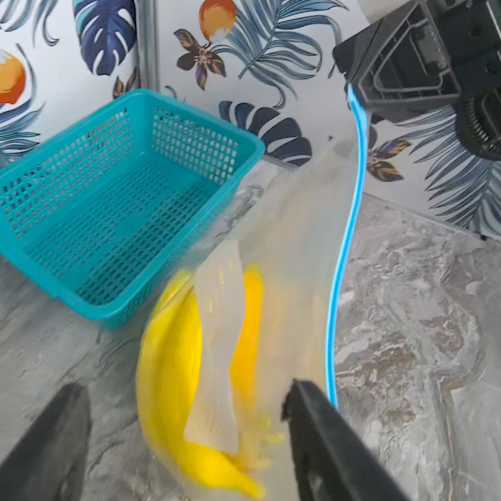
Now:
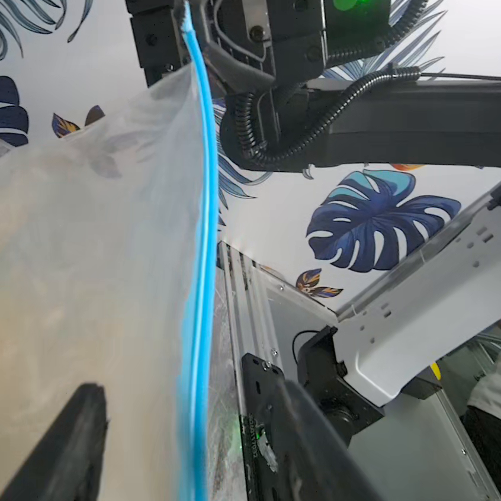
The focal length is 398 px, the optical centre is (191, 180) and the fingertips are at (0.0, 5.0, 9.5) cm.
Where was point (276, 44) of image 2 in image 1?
[456, 67]
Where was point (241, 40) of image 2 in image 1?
[415, 80]
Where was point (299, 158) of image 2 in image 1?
out of view
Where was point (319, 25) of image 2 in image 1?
[496, 42]
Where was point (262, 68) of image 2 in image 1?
[441, 92]
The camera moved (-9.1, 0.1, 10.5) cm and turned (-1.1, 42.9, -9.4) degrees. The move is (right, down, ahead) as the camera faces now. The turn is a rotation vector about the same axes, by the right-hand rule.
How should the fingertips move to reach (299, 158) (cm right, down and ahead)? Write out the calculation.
Match in image 1: out of view, so can't triangulate
Depth ≈ 29.6 cm
Right of the camera = (x - centre x) · depth / focal length = (299 - 191) · 29.6 / 398 = 8.0 cm
Down from the camera = (y - centre y) · depth / focal length = (158 - 180) · 29.6 / 398 = -1.6 cm
Offset = (right, down, depth) - fingertips = (8.0, -1.6, 29.6) - (0.0, 5.0, 9.5) = (8.0, -6.6, 20.1) cm
Between the fingers? no
